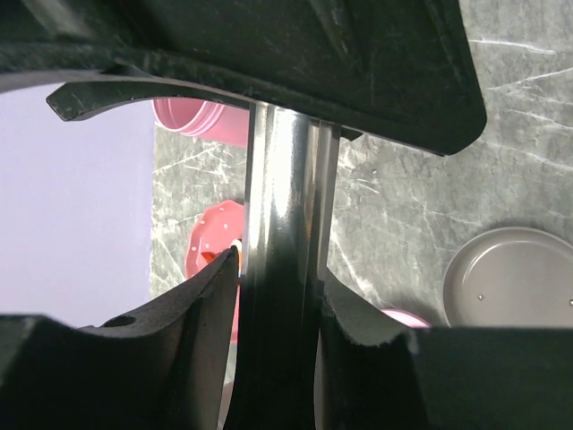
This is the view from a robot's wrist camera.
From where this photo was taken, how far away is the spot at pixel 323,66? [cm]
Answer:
7.0
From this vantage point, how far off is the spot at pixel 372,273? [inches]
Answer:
14.7
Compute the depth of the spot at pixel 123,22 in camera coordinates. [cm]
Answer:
5.5
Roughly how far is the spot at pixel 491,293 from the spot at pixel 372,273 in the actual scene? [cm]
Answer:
11.4
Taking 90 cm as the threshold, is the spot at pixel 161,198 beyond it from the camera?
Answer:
No.
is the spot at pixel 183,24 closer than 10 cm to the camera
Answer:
Yes.
